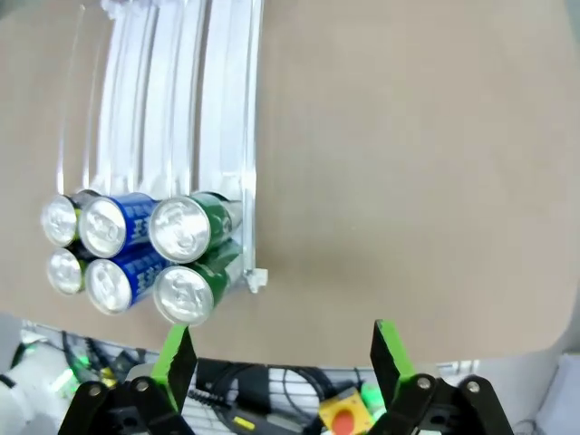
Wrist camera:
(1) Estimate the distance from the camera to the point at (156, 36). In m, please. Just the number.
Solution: 0.350
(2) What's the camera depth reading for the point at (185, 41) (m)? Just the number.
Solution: 0.349
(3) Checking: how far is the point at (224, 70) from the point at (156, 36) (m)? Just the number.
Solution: 0.114
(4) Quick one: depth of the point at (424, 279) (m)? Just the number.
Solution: 0.374
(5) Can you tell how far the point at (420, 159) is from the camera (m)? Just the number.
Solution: 0.356
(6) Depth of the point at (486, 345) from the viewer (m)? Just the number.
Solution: 0.381
